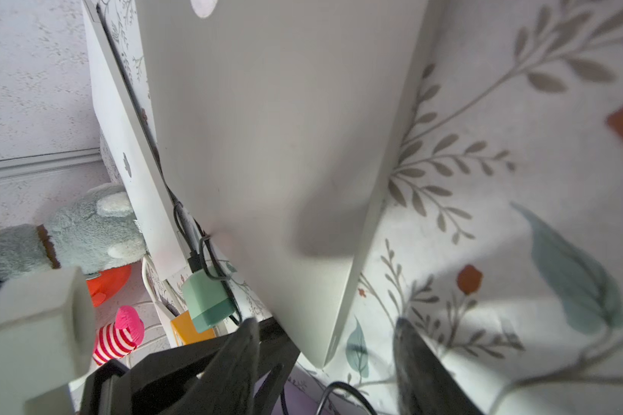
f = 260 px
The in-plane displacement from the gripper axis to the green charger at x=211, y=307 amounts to 10.2 cm to the left and 9.9 cm down.
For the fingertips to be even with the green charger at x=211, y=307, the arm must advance 9.4 cm.
